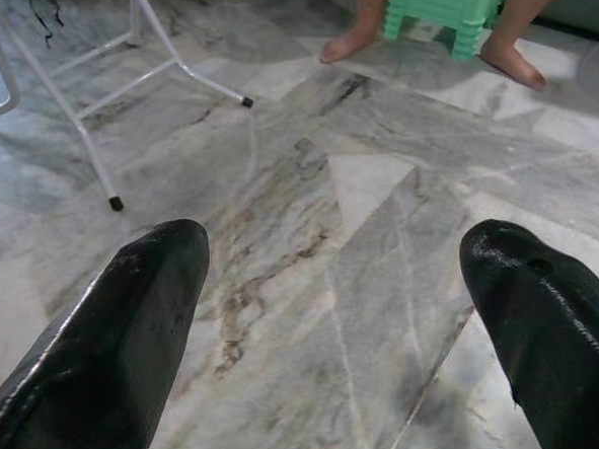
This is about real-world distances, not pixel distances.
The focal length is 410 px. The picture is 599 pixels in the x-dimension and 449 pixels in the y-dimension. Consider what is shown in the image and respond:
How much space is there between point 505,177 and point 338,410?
0.691 m

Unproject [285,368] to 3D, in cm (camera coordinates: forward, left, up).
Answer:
(75.5, 2.6, -26.2)

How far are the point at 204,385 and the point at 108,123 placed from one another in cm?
78.4

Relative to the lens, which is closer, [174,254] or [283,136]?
[174,254]

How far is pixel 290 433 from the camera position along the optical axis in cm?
69.2

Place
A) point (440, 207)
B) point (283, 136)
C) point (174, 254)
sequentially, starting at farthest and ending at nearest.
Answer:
1. point (283, 136)
2. point (440, 207)
3. point (174, 254)

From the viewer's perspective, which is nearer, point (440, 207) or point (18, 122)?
point (440, 207)

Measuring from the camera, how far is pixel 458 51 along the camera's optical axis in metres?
1.301

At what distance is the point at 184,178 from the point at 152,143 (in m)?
0.167

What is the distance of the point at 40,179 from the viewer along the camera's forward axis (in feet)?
3.368

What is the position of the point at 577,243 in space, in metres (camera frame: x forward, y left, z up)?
(0.893, -0.614, -0.043)

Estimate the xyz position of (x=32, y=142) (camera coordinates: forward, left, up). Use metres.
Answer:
(1.105, 0.705, 0.218)

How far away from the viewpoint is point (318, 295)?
2.747 feet

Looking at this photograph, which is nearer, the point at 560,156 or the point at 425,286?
the point at 425,286

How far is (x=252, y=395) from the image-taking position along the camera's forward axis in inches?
28.68

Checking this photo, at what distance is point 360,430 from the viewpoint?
0.692 metres

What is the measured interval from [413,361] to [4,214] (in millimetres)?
953

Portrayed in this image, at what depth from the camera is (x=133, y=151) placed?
1082 mm

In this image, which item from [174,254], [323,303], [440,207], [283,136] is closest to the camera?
[174,254]

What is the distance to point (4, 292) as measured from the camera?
0.854 m

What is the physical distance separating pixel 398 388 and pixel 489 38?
1085 millimetres

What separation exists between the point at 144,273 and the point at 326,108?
1.159 metres

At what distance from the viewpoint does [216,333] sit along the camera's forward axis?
79.7 cm
